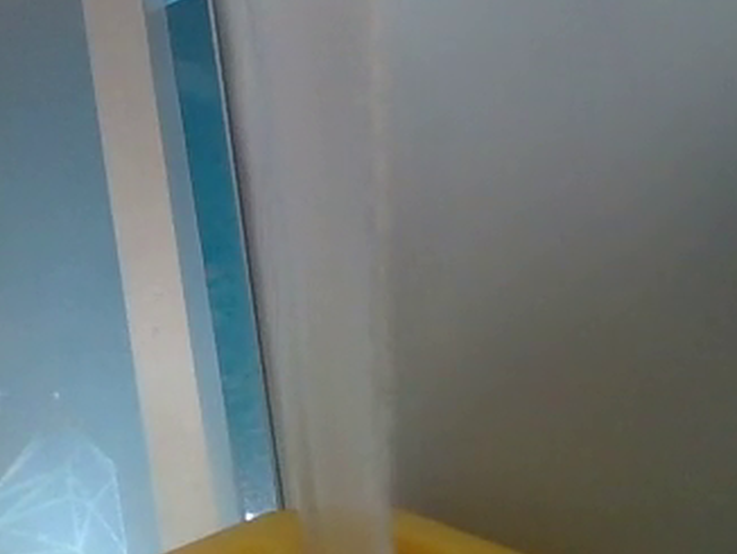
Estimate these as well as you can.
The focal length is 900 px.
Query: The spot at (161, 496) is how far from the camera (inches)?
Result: 4.3
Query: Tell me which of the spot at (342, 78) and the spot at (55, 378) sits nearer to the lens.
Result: spot at (342, 78)
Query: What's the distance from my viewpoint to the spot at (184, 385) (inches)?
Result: 4.2
